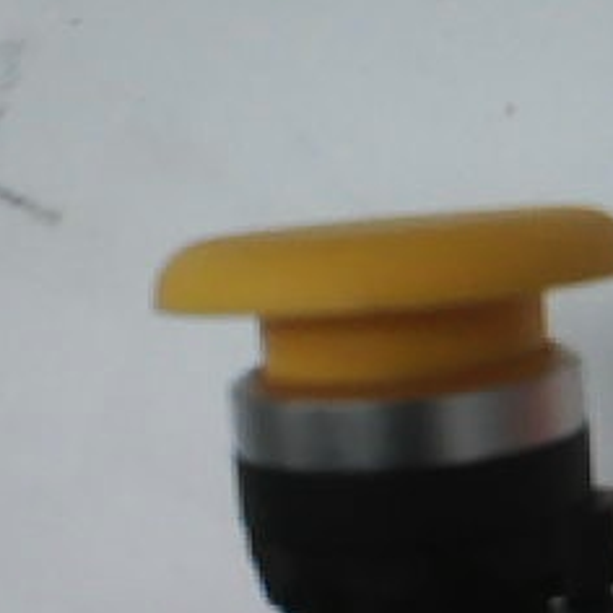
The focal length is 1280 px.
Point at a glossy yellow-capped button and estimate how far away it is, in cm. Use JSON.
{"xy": [416, 300], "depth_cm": 8.9}
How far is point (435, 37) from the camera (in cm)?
22.6
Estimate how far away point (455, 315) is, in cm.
9.2
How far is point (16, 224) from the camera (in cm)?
24.6
